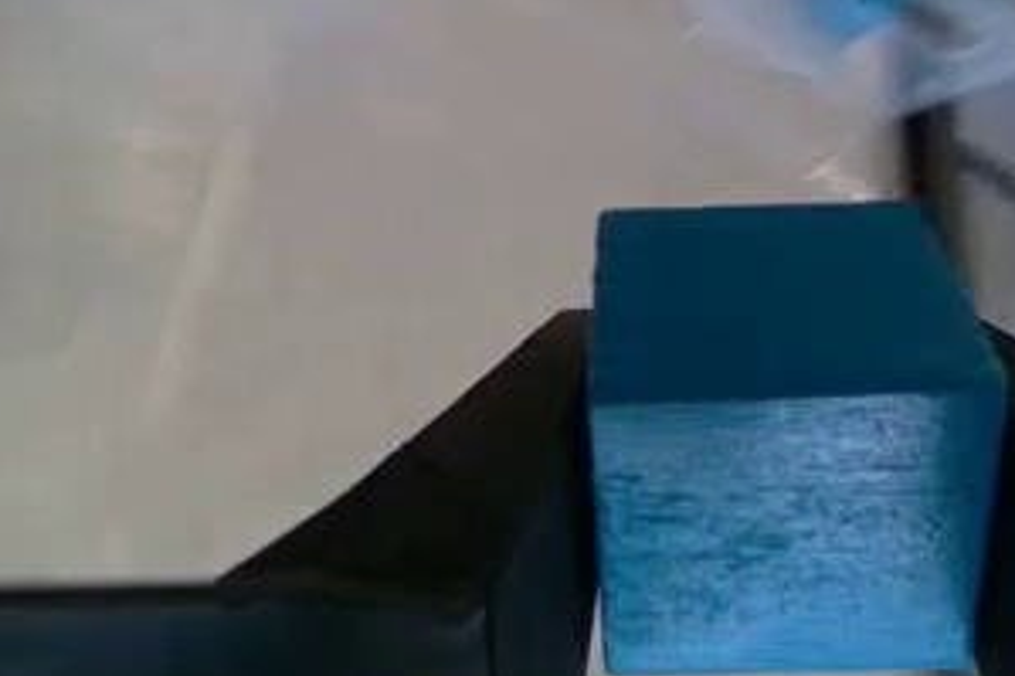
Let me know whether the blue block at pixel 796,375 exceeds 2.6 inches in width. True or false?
false
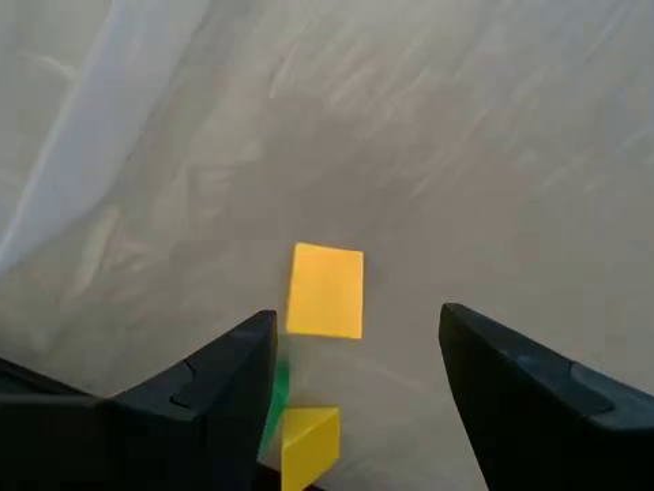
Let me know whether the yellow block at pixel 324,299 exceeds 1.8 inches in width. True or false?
false
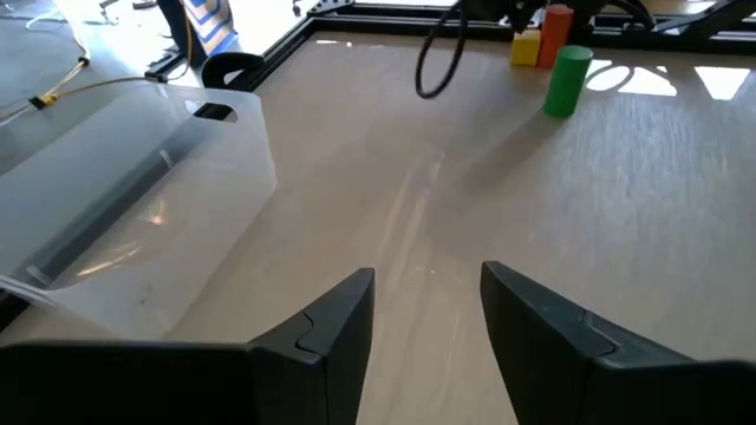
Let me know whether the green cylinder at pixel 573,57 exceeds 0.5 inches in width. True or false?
true
